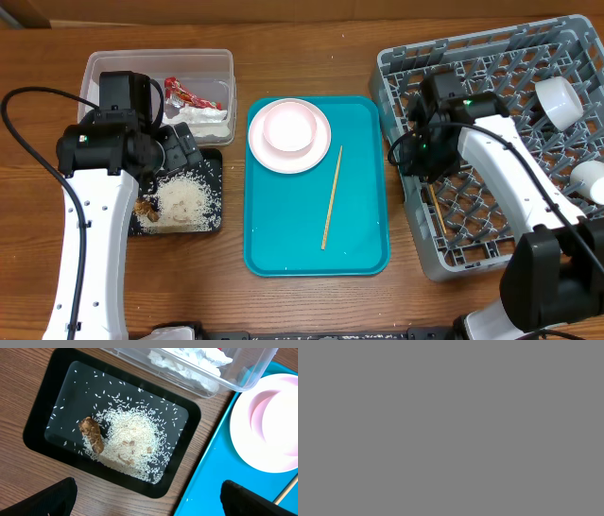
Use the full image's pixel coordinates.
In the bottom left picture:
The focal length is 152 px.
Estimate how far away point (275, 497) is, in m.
0.318
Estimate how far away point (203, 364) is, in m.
0.260
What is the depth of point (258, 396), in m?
0.284
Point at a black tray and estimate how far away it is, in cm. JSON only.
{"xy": [42, 418], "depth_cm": 27.6}
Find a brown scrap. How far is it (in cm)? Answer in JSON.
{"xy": [93, 434], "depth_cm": 26.7}
